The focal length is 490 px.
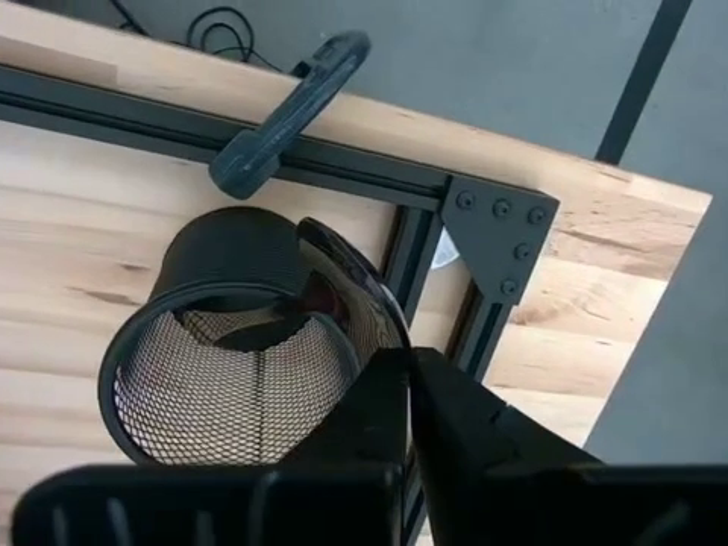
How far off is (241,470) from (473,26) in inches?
47.07

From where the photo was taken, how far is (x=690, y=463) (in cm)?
178.4

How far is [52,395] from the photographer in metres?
0.28

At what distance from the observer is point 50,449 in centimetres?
29.0

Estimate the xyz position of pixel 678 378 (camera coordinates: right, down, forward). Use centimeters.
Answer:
(103.9, 34.8, 160.3)

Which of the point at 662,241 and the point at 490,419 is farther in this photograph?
the point at 662,241

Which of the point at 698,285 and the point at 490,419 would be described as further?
the point at 698,285

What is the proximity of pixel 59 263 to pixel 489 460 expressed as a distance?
0.840ft

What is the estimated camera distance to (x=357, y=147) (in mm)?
245

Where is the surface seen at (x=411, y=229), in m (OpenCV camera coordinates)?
(0.025, -0.023, 0.262)

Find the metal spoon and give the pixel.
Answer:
(358, 296)

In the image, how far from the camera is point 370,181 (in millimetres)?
244

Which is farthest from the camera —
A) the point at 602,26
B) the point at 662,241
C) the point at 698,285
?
the point at 698,285

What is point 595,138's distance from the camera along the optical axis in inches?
48.18

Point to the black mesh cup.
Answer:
[231, 352]

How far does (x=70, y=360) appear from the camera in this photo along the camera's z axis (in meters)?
0.27

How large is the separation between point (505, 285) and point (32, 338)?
25.8 centimetres

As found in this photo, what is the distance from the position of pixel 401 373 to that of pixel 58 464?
11.71 inches

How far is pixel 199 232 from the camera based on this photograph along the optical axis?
0.22m
